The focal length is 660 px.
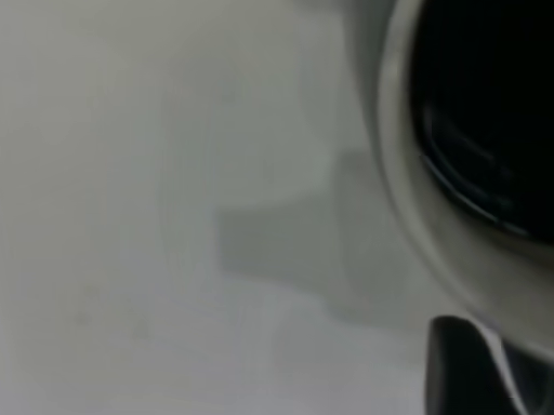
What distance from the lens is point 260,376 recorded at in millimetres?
247

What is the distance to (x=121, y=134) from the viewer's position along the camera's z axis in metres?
0.211

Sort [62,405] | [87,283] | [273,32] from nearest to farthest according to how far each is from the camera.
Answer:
1. [273,32]
2. [87,283]
3. [62,405]

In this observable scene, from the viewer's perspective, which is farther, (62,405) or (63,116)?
(62,405)

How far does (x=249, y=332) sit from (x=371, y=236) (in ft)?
0.195

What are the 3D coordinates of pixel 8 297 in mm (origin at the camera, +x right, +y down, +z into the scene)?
(-96, 32, 243)

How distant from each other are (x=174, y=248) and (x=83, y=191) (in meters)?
0.035

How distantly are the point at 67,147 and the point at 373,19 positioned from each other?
0.341 feet

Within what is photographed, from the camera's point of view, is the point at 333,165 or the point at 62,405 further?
the point at 62,405

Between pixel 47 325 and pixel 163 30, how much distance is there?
11.9 centimetres

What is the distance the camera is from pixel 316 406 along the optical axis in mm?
249

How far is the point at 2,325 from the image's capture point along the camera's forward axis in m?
0.249

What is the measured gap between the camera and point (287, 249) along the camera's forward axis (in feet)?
0.729

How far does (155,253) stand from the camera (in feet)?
0.749

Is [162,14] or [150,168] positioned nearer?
[162,14]

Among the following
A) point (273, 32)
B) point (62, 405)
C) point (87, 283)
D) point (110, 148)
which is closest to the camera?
point (273, 32)

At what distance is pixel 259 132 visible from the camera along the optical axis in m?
0.206

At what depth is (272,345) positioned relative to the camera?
24.0 cm

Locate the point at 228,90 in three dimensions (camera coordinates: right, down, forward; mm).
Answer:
(-14, -35, 201)

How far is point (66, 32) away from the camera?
201mm

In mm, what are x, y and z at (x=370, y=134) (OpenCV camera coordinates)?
(28, -22, 199)

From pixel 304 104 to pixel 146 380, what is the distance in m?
0.124

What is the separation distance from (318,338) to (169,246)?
2.45 inches
